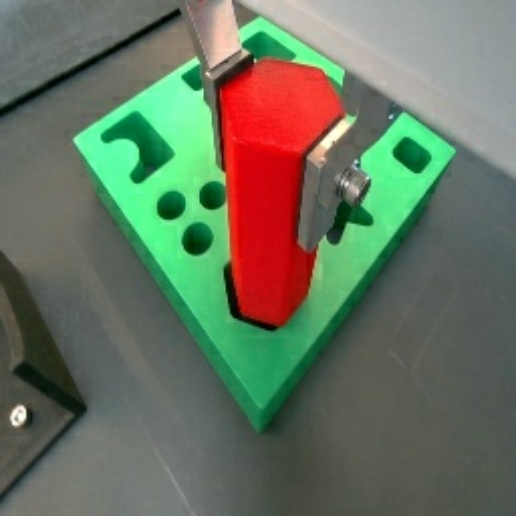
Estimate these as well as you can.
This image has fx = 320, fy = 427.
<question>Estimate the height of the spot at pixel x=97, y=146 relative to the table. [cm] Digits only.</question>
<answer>4.8</answer>
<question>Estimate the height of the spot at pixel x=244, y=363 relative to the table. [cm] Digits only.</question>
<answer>5.0</answer>
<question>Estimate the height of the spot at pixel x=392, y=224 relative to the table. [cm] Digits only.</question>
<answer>4.9</answer>
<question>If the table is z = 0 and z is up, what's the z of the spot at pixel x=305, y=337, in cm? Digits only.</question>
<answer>4.9</answer>
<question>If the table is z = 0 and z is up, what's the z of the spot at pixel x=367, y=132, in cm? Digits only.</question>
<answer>16.1</answer>
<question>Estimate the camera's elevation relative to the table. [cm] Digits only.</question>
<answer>22.9</answer>
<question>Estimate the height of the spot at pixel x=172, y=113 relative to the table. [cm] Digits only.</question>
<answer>4.9</answer>
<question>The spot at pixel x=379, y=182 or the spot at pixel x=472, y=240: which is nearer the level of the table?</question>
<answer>spot at pixel x=472, y=240</answer>
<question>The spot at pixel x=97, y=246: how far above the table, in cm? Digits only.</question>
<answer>0.0</answer>
